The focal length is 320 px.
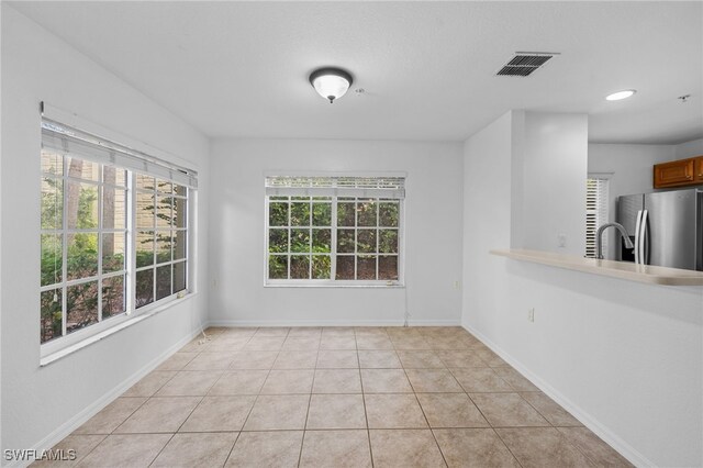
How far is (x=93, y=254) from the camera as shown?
2.35 meters

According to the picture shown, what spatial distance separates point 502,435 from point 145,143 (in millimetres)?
3542

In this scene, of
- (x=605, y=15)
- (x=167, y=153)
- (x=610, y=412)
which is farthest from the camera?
(x=167, y=153)

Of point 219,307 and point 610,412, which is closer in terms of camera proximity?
point 610,412

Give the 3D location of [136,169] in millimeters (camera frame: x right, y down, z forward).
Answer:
(-1798, -538, 2645)

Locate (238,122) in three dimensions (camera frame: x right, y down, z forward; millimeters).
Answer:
(-1236, -1224, 3469)

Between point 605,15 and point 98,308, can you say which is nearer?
point 605,15

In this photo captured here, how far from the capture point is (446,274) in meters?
4.25

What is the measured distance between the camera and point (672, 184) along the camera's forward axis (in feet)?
13.0

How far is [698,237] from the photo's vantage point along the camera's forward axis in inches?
126

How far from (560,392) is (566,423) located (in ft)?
0.96

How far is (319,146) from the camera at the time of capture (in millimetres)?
4117

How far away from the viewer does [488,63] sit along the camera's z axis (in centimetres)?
216

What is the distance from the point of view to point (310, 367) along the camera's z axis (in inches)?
117

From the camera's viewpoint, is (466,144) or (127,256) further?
(466,144)

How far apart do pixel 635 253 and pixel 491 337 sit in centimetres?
189

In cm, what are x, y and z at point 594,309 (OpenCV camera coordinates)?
(163, 50, 212)

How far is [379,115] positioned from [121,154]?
2289 mm

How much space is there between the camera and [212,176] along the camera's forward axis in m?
4.10

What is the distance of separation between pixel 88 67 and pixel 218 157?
1.97 meters

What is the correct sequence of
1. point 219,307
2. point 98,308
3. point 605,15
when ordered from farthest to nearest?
point 219,307 → point 98,308 → point 605,15

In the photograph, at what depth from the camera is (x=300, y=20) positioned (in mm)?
1722

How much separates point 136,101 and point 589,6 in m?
3.16
